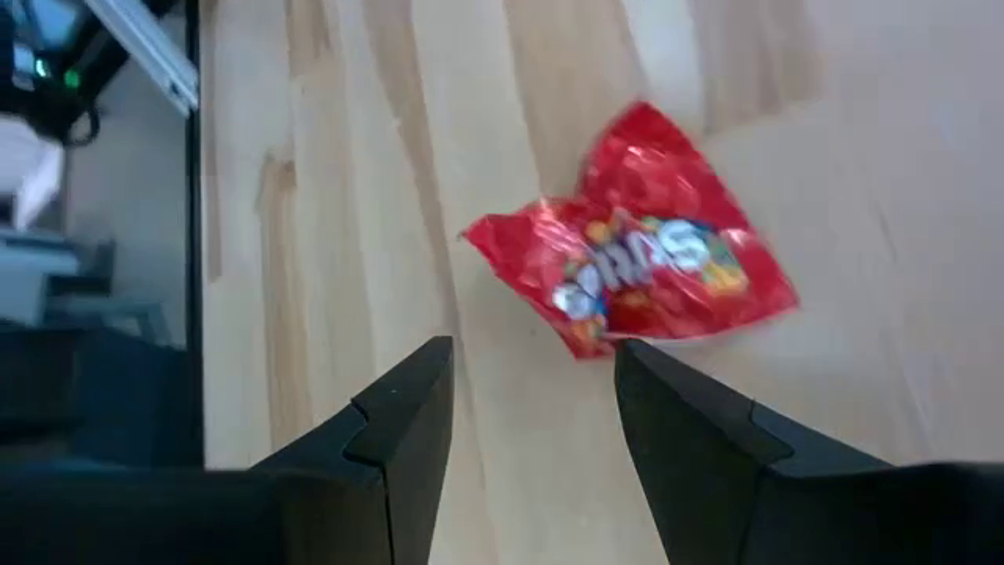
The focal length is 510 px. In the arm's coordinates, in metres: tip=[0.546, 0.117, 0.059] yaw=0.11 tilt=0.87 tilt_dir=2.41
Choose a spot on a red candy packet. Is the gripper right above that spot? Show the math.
Red candy packet: pixel (636, 267)
Spot straight below the gripper: (643, 377)
Error right in the image ≈ 0.007 m
Error up in the image ≈ 0.027 m
Image right, in the arm's axes = (cos(yaw), sin(yaw)) = (cos(0.11), sin(0.11)) = (0.994, 0.110)
Image up, in the arm's axes = (-sin(yaw), cos(yaw)) = (-0.110, 0.994)
Move = error right · image right + error up · image up = 0.007 · (0.994, 0.110) + 0.027 · (-0.110, 0.994) = (0.004, 0.028) m
Goal = tip + move = (0.546, 0.117) + (0.004, 0.028) = (0.550, 0.145) m
Length of the move = √(0.004² + 0.028²) = 0.028 m
Lined up (within 0.02 m)? 0.028 ≥ 0.02, so no
